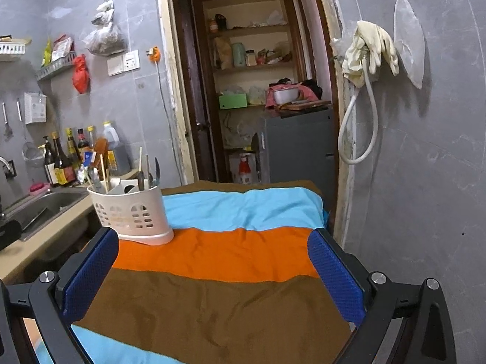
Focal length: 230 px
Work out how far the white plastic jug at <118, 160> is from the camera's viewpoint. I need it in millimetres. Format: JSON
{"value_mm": 970}
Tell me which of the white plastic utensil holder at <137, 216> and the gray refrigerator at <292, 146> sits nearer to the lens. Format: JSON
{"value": "white plastic utensil holder"}
